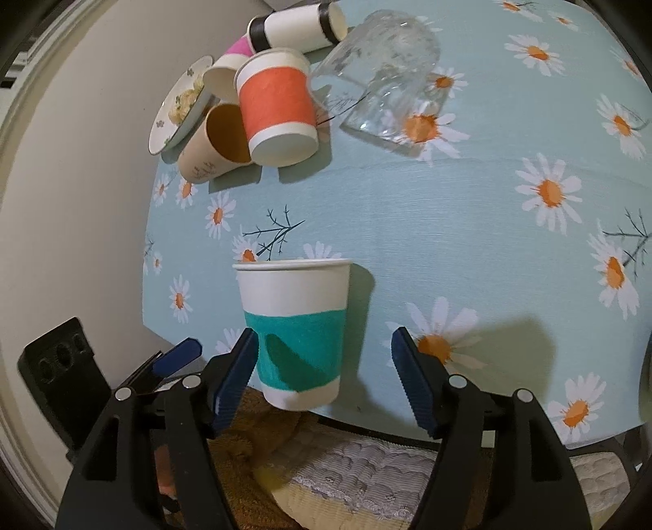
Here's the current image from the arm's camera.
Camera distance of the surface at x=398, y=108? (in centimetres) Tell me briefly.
The camera sees the surface at x=398, y=108 at a depth of 16.1 centimetres.
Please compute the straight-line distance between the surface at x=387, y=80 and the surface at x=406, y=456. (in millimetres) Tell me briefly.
The surface at x=387, y=80 and the surface at x=406, y=456 sit about 561 millimetres from each other.
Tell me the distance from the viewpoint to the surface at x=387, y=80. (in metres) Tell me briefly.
Along the camera's viewing axis, the surface at x=387, y=80 is 0.161 metres out.
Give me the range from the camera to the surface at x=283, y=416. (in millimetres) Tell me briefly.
In this image, the depth of the surface at x=283, y=416 is roughly 399 millimetres.
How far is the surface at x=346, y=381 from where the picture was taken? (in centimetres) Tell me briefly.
In this image, the depth of the surface at x=346, y=381 is roughly 17.7 centimetres.
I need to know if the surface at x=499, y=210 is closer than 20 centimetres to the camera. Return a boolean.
true
